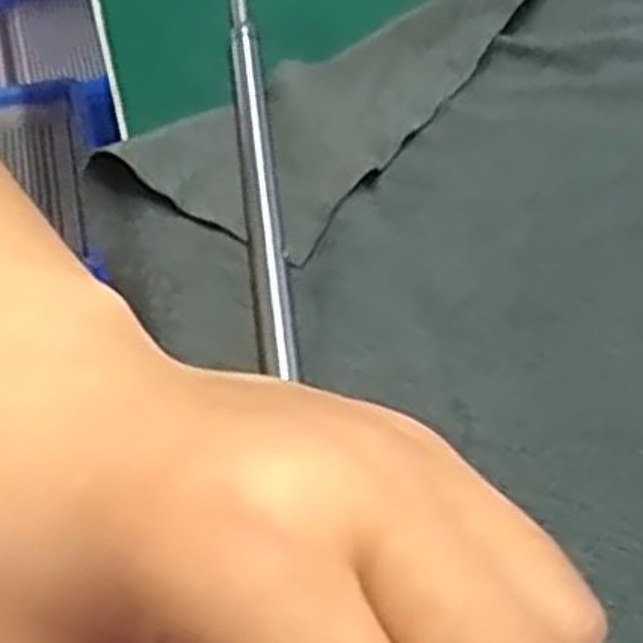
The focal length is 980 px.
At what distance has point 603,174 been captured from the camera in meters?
0.244

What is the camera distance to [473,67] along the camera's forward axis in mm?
273

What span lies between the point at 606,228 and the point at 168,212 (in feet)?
0.345

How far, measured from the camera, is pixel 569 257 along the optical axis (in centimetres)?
22.7

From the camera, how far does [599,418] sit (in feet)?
0.655

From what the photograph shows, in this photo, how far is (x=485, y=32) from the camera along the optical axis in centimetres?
27.5

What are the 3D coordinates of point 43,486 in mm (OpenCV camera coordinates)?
(-37, 23, 138)

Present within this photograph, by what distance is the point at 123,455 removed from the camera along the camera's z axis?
0.437ft

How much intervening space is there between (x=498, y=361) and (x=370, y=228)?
0.047m

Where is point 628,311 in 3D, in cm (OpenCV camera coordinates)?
(7.0, -0.2, 21.5)

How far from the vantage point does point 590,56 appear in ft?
0.905

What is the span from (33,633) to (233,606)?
35 millimetres

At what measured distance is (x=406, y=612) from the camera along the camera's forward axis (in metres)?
0.119

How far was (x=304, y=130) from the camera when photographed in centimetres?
25.2

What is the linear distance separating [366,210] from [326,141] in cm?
2.3

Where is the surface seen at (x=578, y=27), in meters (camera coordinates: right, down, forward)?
(0.076, -0.086, 0.287)
